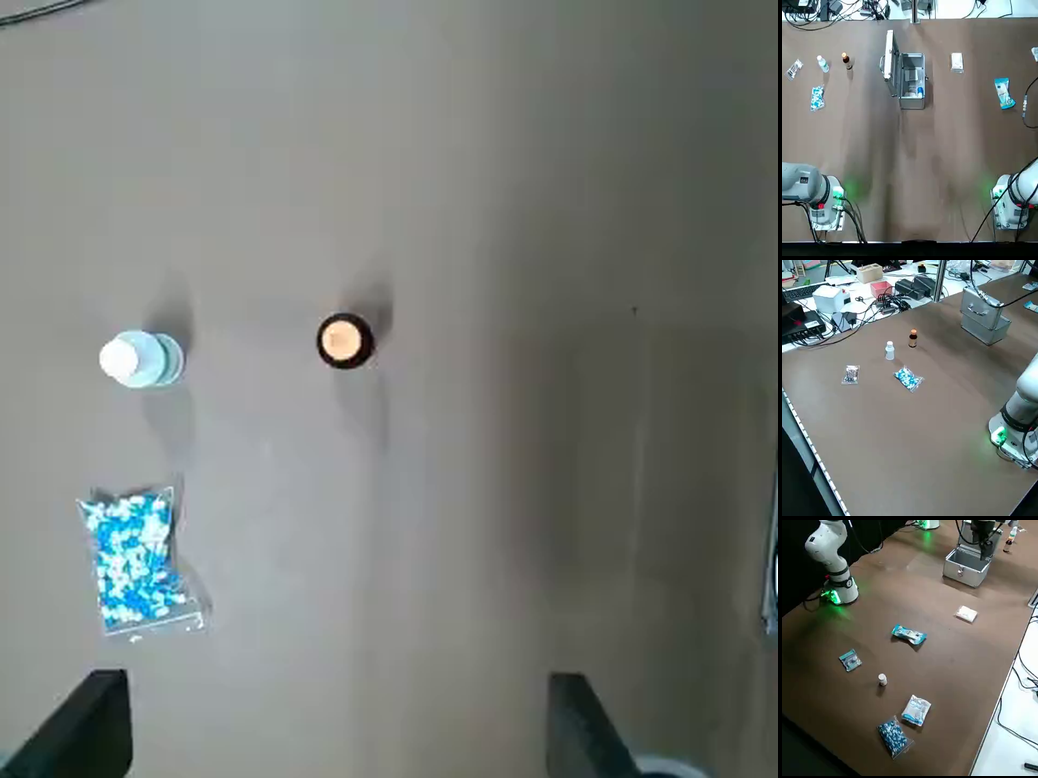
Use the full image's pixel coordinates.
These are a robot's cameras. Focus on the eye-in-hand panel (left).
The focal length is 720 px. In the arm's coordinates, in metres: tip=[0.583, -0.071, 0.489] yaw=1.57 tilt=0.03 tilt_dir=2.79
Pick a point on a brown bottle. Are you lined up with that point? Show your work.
Brown bottle: at (342, 342)
Spot straight below the gripper: (375, 457)
Error right in the image ≈ -0.023 m
Error up in the image ≈ 0.097 m
Image right, in the arm's axes = (cos(yaw), sin(yaw)) = (cos(1.57), sin(1.57)) = (0.001, 1.000)
Image up, in the arm's axes = (-sin(yaw), cos(yaw)) = (-1.000, 0.001)
Move = error right * image right + error up * image up = -0.023 * (0.001, 1.000) + 0.097 * (-1.000, 0.001) = (-0.097, -0.023) m
Target = tip + move = (0.583, -0.071) + (-0.097, -0.023) = (0.486, -0.094) m
Distance to move = sqrt((-0.097)^2 + (-0.023)^2) = 0.100 m
Lined up (within 0.02 m)? 0.100 >= 0.02, so no
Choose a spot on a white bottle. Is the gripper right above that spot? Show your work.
White bottle: at (137, 357)
Spot straight below the gripper: (375, 457)
Error right in the image ≈ -0.180 m
Error up in the image ≈ 0.087 m
Image right, in the arm's axes = (cos(yaw), sin(yaw)) = (cos(1.57), sin(1.57)) = (0.001, 1.000)
Image up, in the arm's axes = (-sin(yaw), cos(yaw)) = (-1.000, 0.001)
Move = error right * image right + error up * image up = -0.180 * (0.001, 1.000) + 0.087 * (-1.000, 0.001) = (-0.087, -0.180) m
Target = tip + move = (0.583, -0.071) + (-0.087, -0.180) = (0.496, -0.251) m
Distance to move = sqrt((-0.087)^2 + (-0.180)^2) = 0.200 m
Lined up (within 0.02 m)? 0.200 >= 0.02, so no
